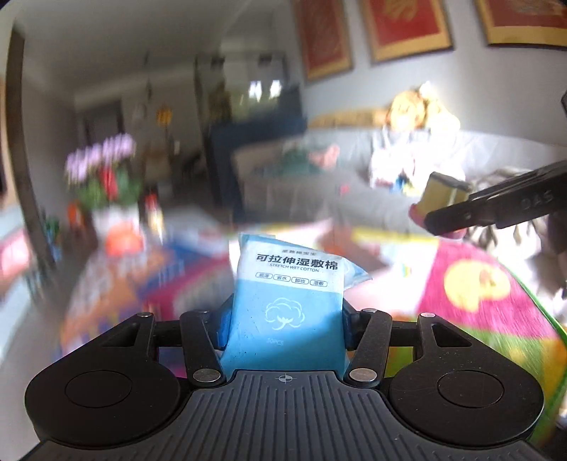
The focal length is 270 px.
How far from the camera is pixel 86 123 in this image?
3.978 metres

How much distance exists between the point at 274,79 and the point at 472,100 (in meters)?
2.095

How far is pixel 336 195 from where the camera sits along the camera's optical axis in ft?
4.048

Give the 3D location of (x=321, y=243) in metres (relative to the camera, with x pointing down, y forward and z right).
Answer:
(0.017, 0.474, 0.068)

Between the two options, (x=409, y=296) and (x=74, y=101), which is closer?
(x=409, y=296)

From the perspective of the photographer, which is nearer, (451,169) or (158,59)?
(451,169)

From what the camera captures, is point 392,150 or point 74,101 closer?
point 392,150

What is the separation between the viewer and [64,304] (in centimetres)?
132.4

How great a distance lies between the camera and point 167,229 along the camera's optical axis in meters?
1.181

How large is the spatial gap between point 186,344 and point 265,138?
2388 millimetres

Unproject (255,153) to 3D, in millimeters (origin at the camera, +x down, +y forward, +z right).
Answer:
(-669, 2123, -235)

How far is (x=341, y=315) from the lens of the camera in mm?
113

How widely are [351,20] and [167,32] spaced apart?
2702 mm

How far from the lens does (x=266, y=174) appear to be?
74.16 inches

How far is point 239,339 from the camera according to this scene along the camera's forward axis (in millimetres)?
103

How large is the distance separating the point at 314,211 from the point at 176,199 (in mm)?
3041

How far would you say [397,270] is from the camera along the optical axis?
414 millimetres
